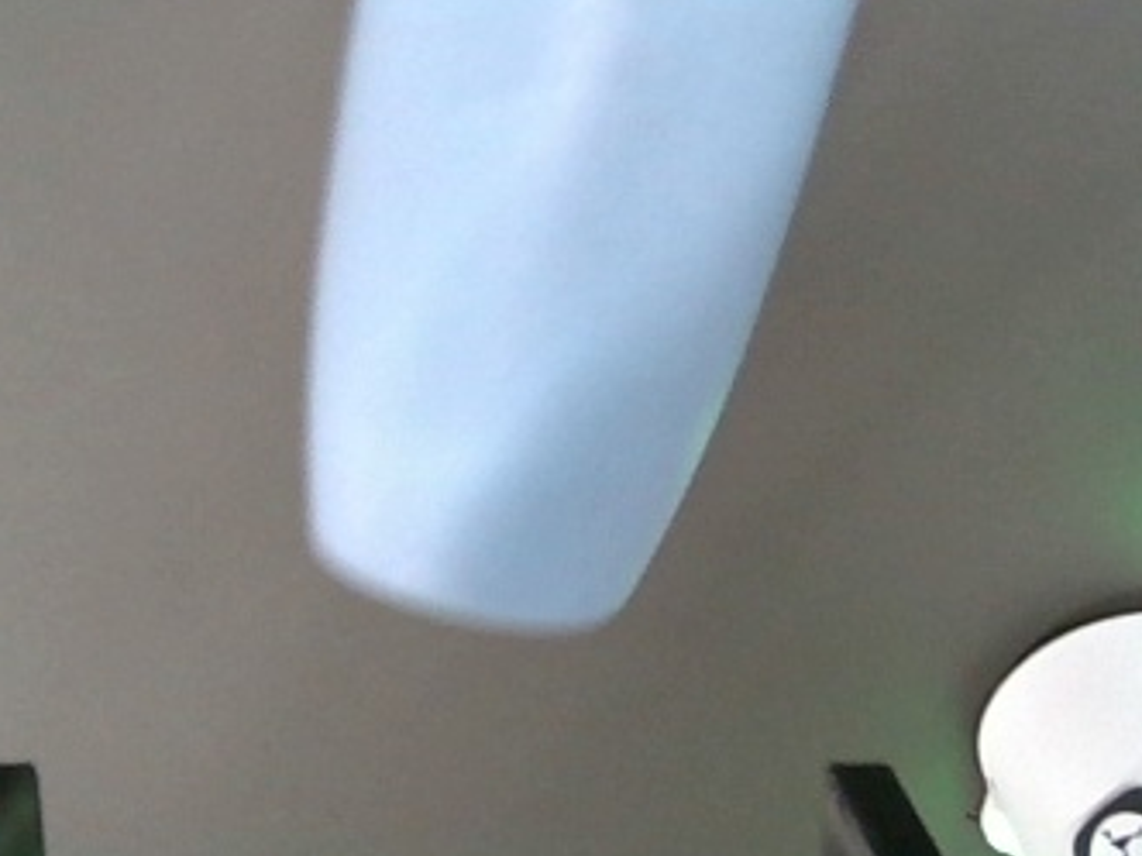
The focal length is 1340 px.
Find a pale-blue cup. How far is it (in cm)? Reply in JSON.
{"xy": [579, 104], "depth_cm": 17.2}
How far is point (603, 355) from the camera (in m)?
0.183
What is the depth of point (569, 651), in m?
0.647
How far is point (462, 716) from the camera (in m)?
0.666
